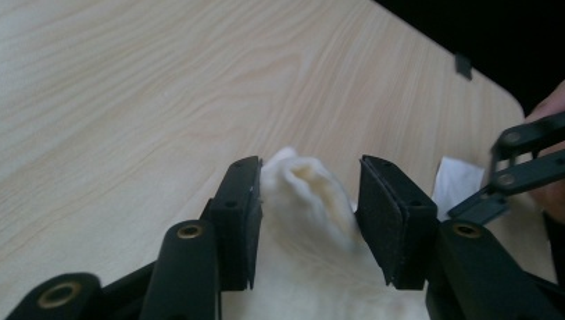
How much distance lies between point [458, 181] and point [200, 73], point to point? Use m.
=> 0.201 m
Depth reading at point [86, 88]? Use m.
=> 0.153 m
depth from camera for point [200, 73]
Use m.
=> 0.189 m
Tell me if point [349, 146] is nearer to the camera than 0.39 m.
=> yes
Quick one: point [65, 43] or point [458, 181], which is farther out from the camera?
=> point [458, 181]
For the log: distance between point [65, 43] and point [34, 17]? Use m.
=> 0.024 m
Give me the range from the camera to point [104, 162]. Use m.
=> 0.136 m
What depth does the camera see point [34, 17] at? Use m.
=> 0.165 m
